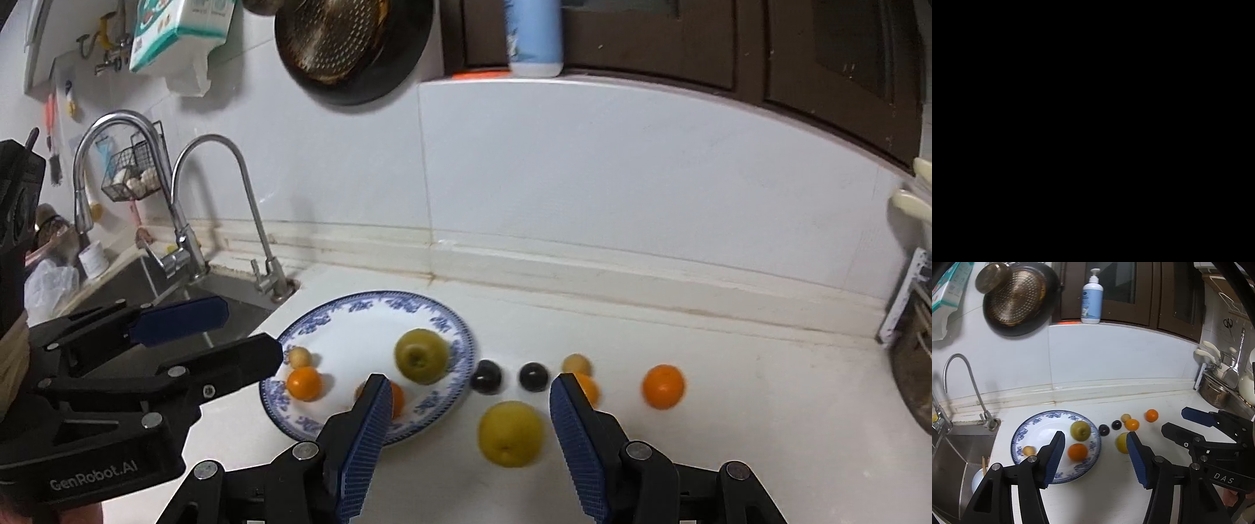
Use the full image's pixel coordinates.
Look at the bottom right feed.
measured distance the green apple @ <1080, 430> to the small tan fruit @ <1028, 450>	12.6 centimetres
the soap bottle @ <1092, 298> → pixel <1190, 358> length	51.7 centimetres
measured depth of the yellow fruit @ <1121, 443>	26.0 centimetres
depth reading for the soap bottle @ <1092, 298>	30.5 centimetres
